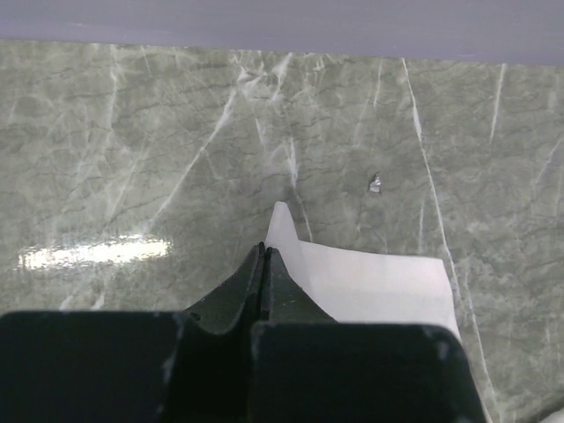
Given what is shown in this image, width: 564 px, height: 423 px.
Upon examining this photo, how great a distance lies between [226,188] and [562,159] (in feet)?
0.909

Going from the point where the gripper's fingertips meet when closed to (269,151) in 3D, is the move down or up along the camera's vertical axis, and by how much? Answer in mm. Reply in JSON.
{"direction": "up", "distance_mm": 57}

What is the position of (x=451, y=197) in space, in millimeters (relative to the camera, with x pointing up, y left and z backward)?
(12, -126, -252)

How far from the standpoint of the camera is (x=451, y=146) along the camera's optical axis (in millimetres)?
254

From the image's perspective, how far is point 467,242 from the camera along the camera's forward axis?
0.253 meters

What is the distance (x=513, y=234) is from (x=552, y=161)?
7.4 cm

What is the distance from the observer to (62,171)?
0.189 m

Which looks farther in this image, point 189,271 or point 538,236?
point 538,236

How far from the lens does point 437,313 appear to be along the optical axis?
0.794 feet

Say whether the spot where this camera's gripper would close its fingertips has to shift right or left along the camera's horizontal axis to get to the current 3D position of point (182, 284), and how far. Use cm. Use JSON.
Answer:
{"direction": "left", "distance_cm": 5.1}

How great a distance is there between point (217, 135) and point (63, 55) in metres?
0.094

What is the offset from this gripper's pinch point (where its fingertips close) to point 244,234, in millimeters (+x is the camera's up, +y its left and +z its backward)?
(5, 16, -63)

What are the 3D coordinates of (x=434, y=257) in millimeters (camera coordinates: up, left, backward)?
(-31, -110, -246)

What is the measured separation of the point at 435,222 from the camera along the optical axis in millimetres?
247

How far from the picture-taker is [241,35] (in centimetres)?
21.8

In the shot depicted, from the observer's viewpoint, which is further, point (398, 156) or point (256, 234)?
point (398, 156)

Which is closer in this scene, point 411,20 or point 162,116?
point 162,116

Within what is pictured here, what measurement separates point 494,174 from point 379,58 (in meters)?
0.126

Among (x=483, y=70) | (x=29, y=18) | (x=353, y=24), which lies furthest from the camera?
(x=483, y=70)

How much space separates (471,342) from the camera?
0.250 m

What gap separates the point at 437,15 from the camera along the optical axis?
0.254 metres

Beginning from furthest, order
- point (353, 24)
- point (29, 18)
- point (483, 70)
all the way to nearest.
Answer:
point (483, 70) > point (353, 24) > point (29, 18)

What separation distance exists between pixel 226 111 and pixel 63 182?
3.97 inches

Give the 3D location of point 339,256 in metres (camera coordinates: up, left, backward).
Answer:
(-0.028, -0.039, -0.226)

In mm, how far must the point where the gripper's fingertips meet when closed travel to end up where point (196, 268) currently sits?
72

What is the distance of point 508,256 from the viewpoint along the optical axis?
0.861 ft

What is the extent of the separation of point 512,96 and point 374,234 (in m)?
0.166
